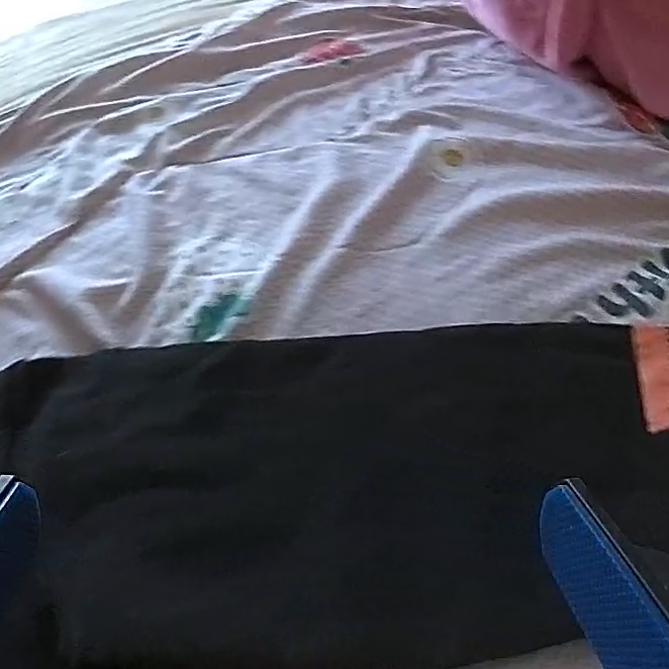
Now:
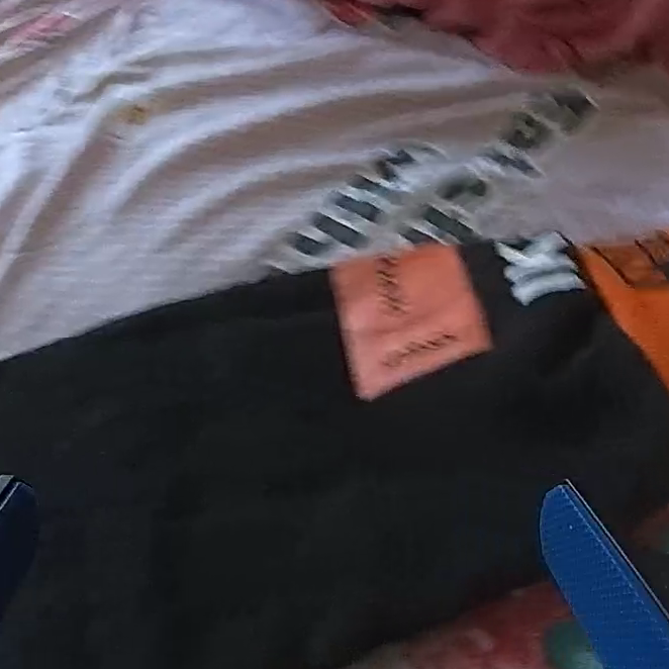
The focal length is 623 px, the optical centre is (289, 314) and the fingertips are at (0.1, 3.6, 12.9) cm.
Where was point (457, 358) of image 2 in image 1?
out of view
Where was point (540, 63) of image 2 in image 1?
out of view
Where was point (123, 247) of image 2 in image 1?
[449, 268]
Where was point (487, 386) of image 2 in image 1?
out of view
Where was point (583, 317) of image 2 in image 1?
out of view
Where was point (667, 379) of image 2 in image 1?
out of view
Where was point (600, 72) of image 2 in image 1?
out of view
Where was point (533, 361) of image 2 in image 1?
out of view
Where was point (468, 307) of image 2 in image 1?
out of view
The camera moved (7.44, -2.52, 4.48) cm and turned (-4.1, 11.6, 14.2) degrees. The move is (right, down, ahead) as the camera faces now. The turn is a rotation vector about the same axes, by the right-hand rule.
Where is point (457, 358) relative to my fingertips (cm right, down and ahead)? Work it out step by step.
In image 1: out of view, so can't triangulate
Estimated depth ≈ 17.0 cm
Right of the camera = (x - centre x) · depth / focal length = (457 - 289) · 17.0 / 623 = 4.6 cm
Down from the camera = (y - centre y) · depth / focal length = (358 - 314) · 17.0 / 623 = 1.2 cm
Offset = (right, down, depth) - fingertips = (4.6, 1.2, 17.0) - (0.1, 3.6, 12.9) = (4.5, -2.4, 4.1) cm
If I closed now, would that point be between the fingertips? no
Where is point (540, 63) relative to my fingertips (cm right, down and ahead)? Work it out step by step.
In image 1: out of view, so can't triangulate
Estimated depth ≈ 24.0 cm
Right of the camera ≈ 11.0 cm
Down from the camera ≈ -11.0 cm
Offset = (right, down, depth) - fingertips = (11.0, -11.0, 24.0) - (0.1, 3.6, 12.9) = (10.9, -14.6, 11.1) cm
If I closed now, would that point be between the fingertips? no
